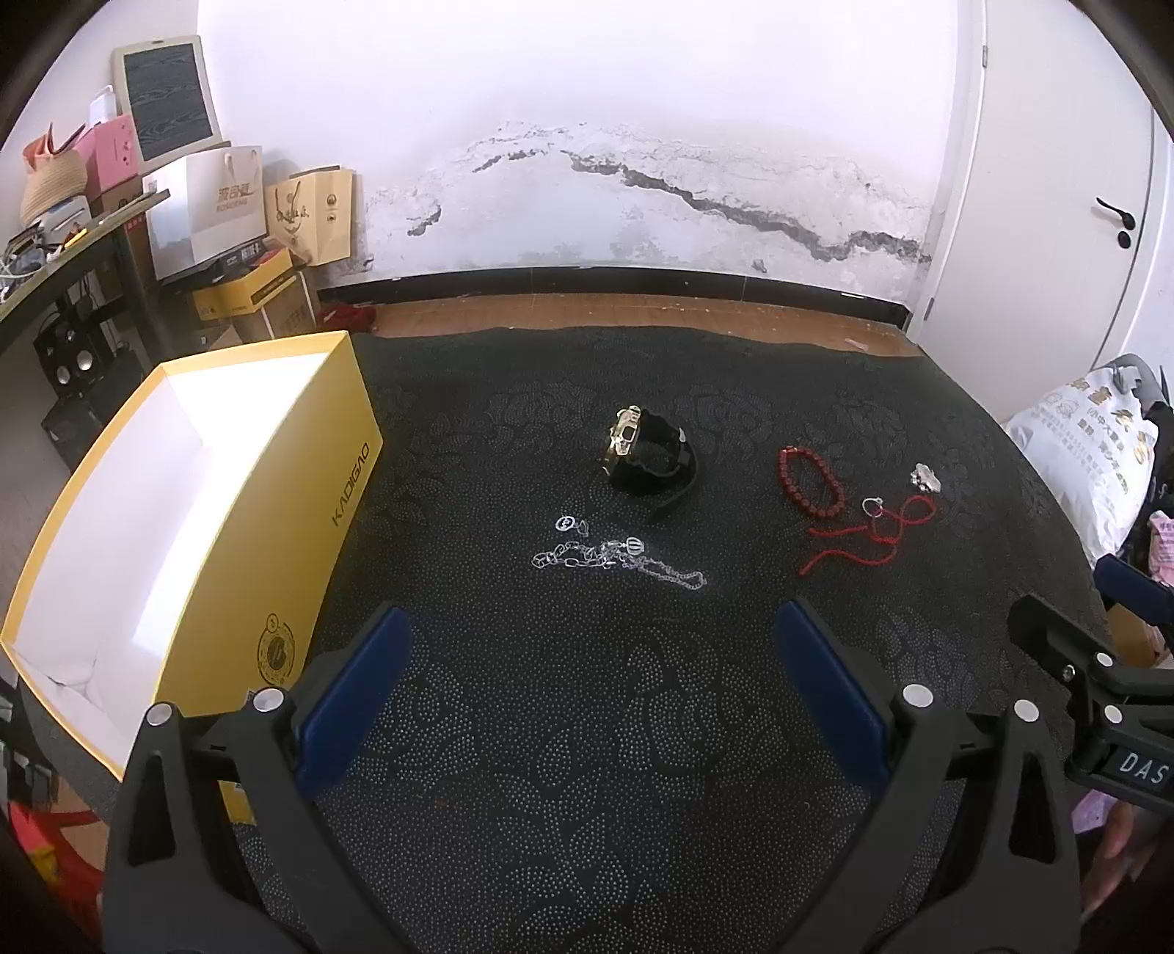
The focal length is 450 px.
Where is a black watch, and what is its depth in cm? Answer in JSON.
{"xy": [629, 468], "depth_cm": 29.6}
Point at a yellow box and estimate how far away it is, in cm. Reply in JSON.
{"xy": [230, 601], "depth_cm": 15.4}
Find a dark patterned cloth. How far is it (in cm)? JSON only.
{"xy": [593, 763], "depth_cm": 19.4}
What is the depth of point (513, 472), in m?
0.332
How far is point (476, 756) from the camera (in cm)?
19.3
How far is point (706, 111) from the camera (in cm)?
108.0
